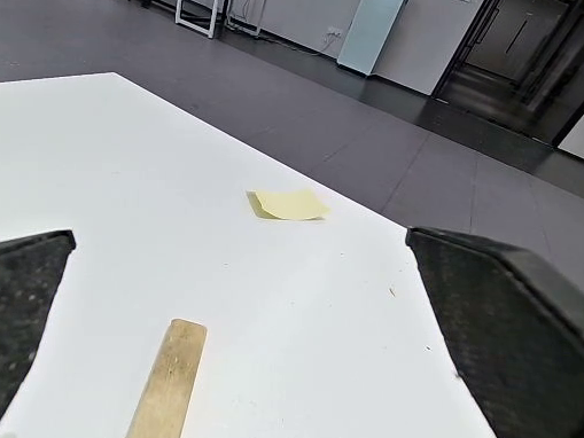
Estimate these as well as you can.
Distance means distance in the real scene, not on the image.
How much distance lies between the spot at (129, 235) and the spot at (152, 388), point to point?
about 0.138 metres
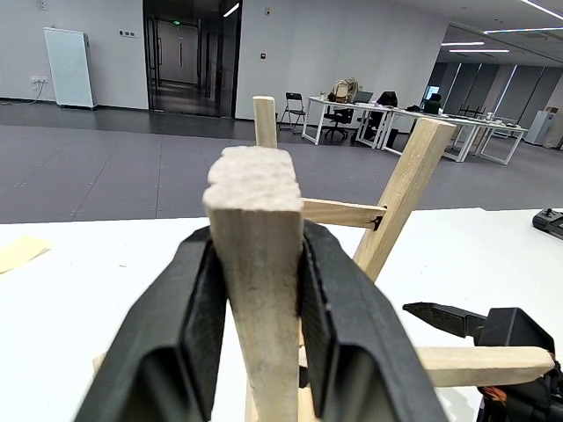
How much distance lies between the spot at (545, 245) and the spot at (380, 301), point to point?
about 0.757 metres
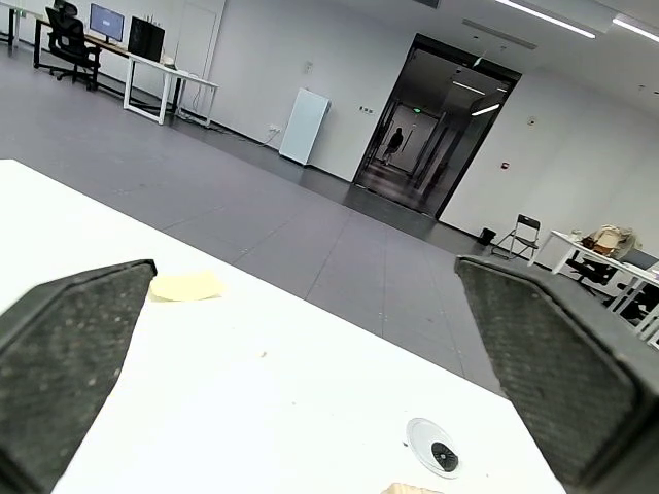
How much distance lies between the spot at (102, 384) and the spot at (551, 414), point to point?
about 0.100 metres
